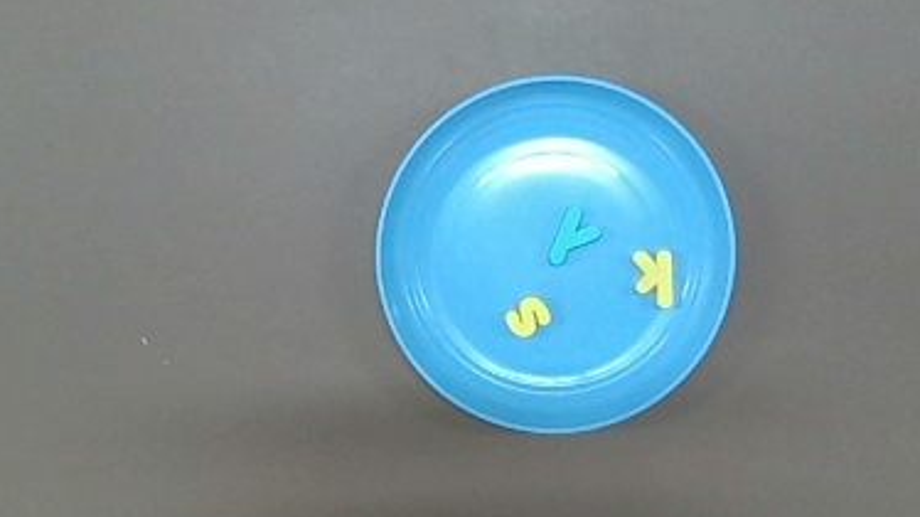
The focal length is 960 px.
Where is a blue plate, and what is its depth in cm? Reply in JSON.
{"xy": [559, 232], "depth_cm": 53.8}
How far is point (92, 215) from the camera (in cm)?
55.6
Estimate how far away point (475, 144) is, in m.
0.533
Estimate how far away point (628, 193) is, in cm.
53.5
